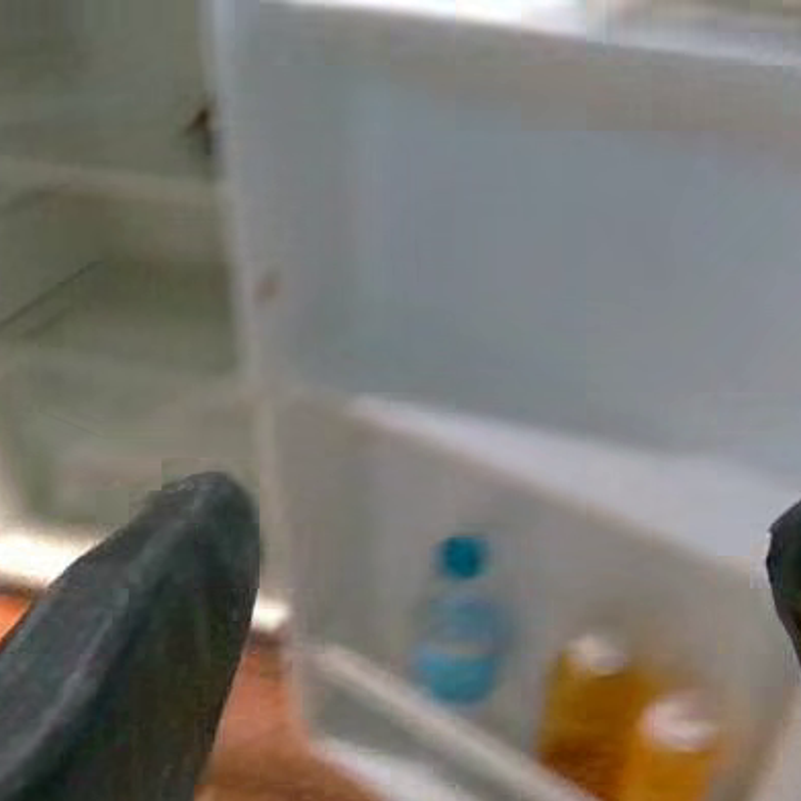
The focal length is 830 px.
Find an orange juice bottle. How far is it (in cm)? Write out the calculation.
Location: (599, 693)
Opposite edges: (548, 696), (630, 728)
Span in pixels = √((630 - 548)² + (728 - 696)²) = 88 px
Real span ≈ 5.7 cm
Distance from the camera = focal length · real span / span in pixels = 830 · 5.7 / 88 = 53.8 cm
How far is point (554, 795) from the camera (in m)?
0.513
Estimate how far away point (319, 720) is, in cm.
64.6
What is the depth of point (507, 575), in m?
0.521
